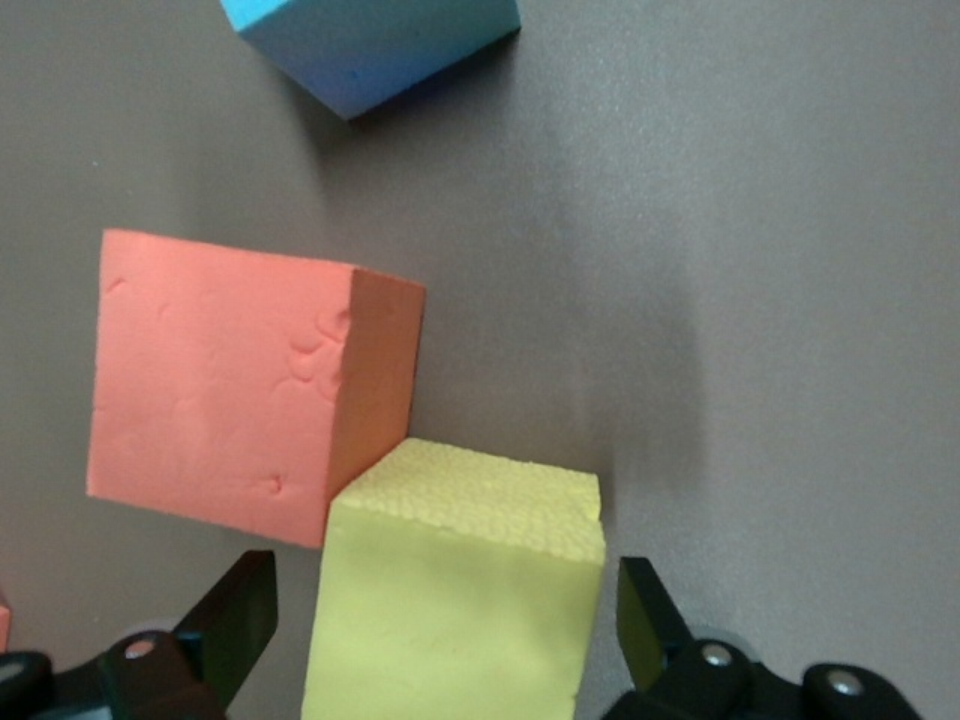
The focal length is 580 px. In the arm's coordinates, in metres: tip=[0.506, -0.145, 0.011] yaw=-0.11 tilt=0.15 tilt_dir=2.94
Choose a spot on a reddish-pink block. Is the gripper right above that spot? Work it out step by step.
Reddish-pink block: at (255, 386)
Going straight down, the gripper lands at: (448, 586)
Gap right in the image ≈ -0.032 m
Gap up in the image ≈ 0.062 m
Image right, in the arm's axes = (cos(yaw), sin(yaw)) = (cos(-0.11), sin(-0.11)) = (0.994, -0.110)
Image up, in the arm's axes = (-sin(yaw), cos(yaw)) = (0.110, 0.994)
Move = gap right × image right + gap up × image up = -0.032 × (0.994, -0.110) + 0.062 × (0.110, 0.994) = (-0.025, 0.065) m
Goal = tip + move = (0.506, -0.145) + (-0.025, 0.065) = (0.481, -0.080) m
Distance to move = √((-0.025)² + 0.065²) = 0.070 m
Lined up (within 0.02 m)? 0.070 ≥ 0.02, so no
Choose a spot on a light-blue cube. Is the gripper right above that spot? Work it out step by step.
Light-blue cube: at (354, 53)
Going straight down, the gripper lands at: (448, 586)
Gap right in the image ≈ -0.018 m
Gap up in the image ≈ 0.142 m
Image right, in the arm's axes = (cos(yaw), sin(yaw)) = (cos(-0.11), sin(-0.11)) = (0.994, -0.110)
Image up, in the arm's axes = (-sin(yaw), cos(yaw)) = (0.110, 0.994)
Move = gap right × image right + gap up × image up = -0.018 × (0.994, -0.110) + 0.142 × (0.110, 0.994) = (-0.002, 0.143) m
Goal = tip + move = (0.506, -0.145) + (-0.002, 0.143) = (0.504, -0.002) m
Distance to move = √((-0.002)² + 0.143²) = 0.143 m
Lined up (within 0.02 m)? 0.143 ≥ 0.02, so no
